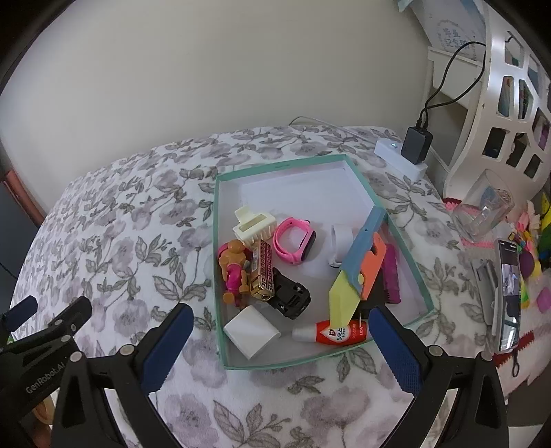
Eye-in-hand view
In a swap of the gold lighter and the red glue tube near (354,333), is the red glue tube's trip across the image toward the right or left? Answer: left
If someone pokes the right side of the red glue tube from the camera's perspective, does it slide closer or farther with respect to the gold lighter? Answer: closer
